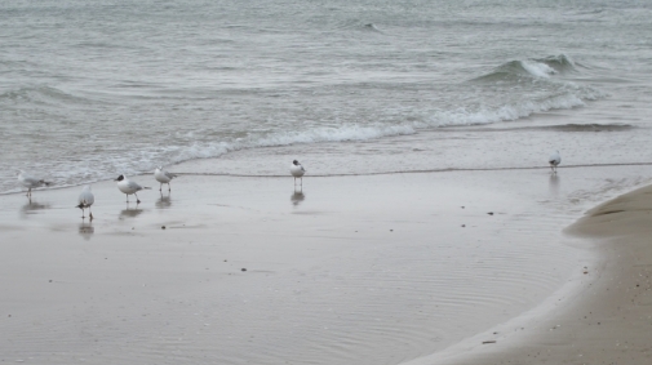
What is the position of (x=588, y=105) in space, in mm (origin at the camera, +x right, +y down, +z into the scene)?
(5661, -1671, 21098)

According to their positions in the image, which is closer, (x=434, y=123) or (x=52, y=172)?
(x=52, y=172)

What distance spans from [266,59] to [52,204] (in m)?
20.6

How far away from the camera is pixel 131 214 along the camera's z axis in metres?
9.82

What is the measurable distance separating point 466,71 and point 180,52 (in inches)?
405

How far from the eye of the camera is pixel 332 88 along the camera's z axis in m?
22.9

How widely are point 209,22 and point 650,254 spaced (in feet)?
152

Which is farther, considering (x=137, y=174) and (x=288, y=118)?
(x=288, y=118)

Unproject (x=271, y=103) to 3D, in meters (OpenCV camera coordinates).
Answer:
(-1.12, -1.62, 19.79)

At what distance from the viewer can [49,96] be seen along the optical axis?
19417 mm

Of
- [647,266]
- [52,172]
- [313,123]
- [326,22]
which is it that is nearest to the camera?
[647,266]

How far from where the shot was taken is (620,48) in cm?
3955

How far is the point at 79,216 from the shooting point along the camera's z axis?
9646mm

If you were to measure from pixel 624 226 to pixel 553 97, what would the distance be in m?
13.1

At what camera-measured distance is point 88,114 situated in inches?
693

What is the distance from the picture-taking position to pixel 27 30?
1682 inches

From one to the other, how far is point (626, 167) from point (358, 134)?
4734 mm

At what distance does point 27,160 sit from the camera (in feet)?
42.9

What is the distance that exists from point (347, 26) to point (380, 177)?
39.4 metres

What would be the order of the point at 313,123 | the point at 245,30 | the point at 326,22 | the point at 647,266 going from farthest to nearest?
the point at 326,22
the point at 245,30
the point at 313,123
the point at 647,266

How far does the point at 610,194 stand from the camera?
435 inches

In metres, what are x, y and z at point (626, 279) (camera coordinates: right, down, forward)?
(2.12, 0.68, 6.86)

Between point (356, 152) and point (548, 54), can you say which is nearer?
point (356, 152)
